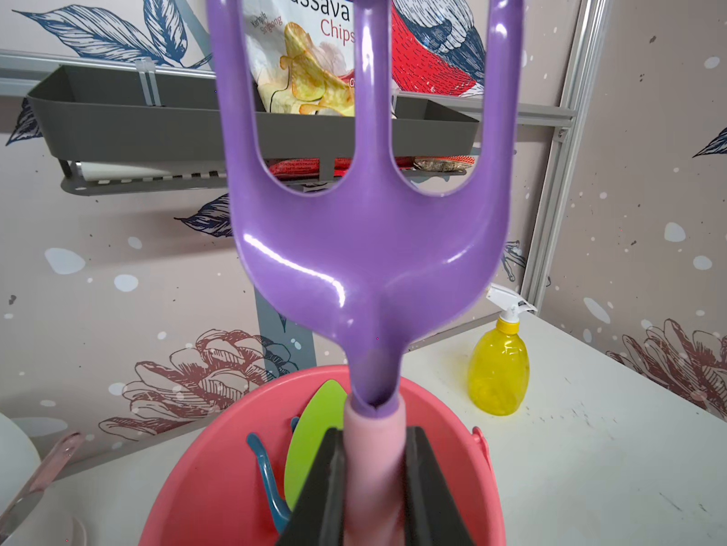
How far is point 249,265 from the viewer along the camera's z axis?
3.35 inches

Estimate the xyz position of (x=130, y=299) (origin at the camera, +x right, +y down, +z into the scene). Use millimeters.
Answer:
(-304, 32, 416)

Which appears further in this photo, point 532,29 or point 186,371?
point 532,29

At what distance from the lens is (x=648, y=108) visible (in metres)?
0.522

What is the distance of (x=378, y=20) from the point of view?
7.3cm

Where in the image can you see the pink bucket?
(437, 441)

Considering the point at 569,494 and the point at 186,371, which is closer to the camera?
the point at 569,494

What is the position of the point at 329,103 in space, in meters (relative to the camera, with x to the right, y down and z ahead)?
(-0.032, -0.151, 0.290)

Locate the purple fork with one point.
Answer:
(370, 245)

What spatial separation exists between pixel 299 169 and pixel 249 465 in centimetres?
23.9

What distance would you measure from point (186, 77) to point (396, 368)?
36.0cm

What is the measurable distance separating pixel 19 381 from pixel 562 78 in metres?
0.998

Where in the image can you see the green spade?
(319, 425)

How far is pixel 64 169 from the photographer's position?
0.230 metres

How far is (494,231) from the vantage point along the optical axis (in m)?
0.082

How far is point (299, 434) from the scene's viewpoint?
0.867ft

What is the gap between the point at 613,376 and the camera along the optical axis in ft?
1.764

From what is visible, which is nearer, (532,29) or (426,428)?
(426,428)

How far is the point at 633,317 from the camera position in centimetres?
60.5

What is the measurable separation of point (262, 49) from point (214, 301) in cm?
32.2
